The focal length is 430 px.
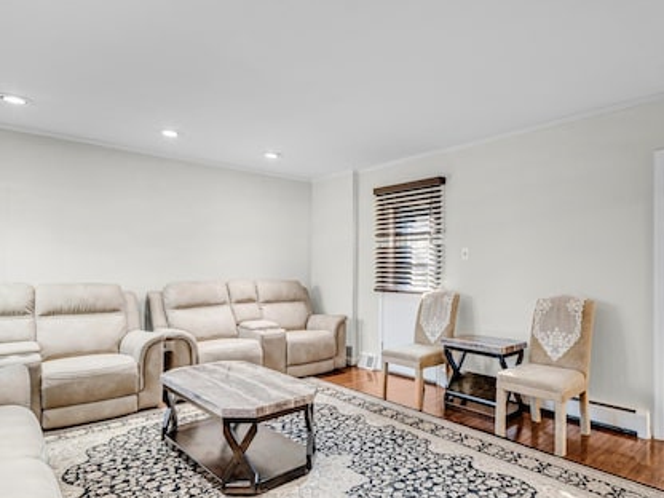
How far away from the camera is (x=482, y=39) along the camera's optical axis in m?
2.40

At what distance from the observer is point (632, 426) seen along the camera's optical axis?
295 centimetres

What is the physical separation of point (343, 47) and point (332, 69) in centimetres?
30

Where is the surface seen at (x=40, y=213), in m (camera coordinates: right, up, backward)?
(-2.73, 0.33, -4.49)

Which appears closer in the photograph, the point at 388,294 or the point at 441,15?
the point at 441,15

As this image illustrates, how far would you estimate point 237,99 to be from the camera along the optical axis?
11.4 feet

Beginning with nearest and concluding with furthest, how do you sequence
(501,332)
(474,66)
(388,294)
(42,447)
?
1. (42,447)
2. (474,66)
3. (501,332)
4. (388,294)

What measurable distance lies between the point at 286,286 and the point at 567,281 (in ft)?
11.4

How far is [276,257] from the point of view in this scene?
6.02 m

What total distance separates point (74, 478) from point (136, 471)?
33cm

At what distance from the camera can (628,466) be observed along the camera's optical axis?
8.11 ft

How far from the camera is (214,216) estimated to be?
5.50 m

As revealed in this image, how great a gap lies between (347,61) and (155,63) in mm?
1216

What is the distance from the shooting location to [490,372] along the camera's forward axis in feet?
13.2

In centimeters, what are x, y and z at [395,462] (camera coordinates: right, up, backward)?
(42, -138, -267)

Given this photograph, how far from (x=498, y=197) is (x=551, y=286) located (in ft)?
3.28

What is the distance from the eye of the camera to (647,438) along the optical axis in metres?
2.86

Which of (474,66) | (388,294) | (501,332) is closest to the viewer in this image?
(474,66)

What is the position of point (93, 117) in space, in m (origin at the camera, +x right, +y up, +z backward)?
(-2.02, 1.12, -4.04)

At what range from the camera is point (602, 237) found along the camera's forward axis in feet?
10.5

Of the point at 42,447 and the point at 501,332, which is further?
the point at 501,332

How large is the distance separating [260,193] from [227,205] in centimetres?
50

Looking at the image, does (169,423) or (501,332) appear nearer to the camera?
(169,423)
